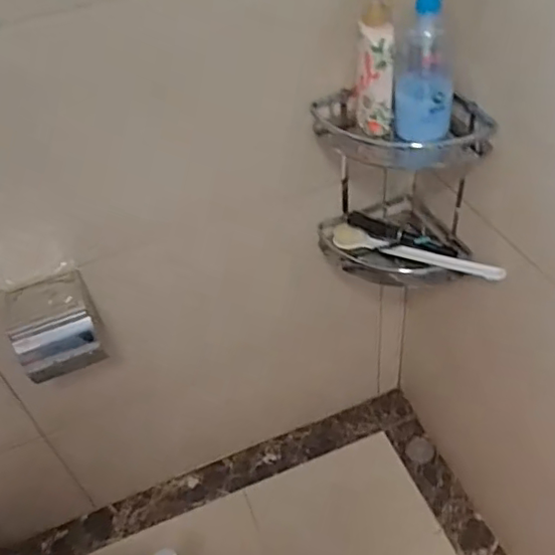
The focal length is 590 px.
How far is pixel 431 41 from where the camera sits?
0.820 meters

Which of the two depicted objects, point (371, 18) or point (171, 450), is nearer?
point (371, 18)

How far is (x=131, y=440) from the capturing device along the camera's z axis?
1356mm

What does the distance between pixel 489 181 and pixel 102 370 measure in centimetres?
84.0

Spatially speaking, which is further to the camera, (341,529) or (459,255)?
(341,529)

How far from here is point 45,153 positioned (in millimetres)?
1098

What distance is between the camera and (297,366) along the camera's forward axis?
1484mm

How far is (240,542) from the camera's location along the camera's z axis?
4.576ft

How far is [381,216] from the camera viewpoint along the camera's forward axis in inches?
46.37

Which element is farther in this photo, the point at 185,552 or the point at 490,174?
the point at 185,552

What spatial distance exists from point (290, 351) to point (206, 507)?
0.415m

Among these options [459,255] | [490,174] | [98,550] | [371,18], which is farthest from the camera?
[98,550]

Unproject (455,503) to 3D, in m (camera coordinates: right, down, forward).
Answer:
(0.404, 0.511, 1.338)

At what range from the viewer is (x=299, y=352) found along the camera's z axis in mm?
1465

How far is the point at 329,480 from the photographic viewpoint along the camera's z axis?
4.763ft

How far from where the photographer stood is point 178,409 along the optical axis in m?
1.401

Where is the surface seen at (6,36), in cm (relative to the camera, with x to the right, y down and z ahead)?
(-44.9, -39.9, 97.8)

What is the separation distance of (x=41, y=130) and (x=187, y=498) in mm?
874

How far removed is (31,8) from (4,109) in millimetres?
173

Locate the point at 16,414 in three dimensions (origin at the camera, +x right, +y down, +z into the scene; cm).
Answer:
(-49.7, 26.1, 112.4)

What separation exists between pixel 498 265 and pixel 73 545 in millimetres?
1074

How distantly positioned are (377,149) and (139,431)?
2.760ft

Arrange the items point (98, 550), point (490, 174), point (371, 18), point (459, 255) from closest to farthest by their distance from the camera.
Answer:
point (371, 18) < point (490, 174) < point (459, 255) < point (98, 550)
